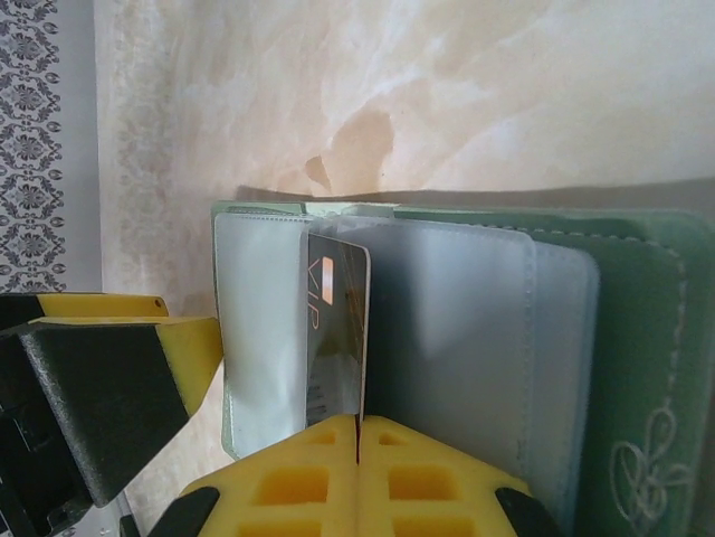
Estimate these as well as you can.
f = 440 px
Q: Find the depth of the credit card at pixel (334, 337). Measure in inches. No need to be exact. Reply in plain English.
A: In this image, the depth of the credit card at pixel (334, 337) is roughly 4 inches.
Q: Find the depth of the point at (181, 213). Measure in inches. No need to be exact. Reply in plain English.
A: In this image, the depth of the point at (181, 213) is roughly 10 inches.
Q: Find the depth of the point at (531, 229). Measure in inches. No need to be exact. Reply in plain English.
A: In this image, the depth of the point at (531, 229) is roughly 3 inches.
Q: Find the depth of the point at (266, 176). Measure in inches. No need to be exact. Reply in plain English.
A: In this image, the depth of the point at (266, 176) is roughly 6 inches.
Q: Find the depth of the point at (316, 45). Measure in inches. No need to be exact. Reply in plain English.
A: In this image, the depth of the point at (316, 45) is roughly 5 inches.
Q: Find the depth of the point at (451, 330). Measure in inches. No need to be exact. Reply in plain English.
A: In this image, the depth of the point at (451, 330) is roughly 3 inches.
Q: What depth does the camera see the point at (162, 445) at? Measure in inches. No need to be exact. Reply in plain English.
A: The point at (162, 445) sits 6 inches from the camera.
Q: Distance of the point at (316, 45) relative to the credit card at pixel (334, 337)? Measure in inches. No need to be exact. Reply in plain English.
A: The actual distance between the credit card at pixel (334, 337) and the point at (316, 45) is close to 3 inches.
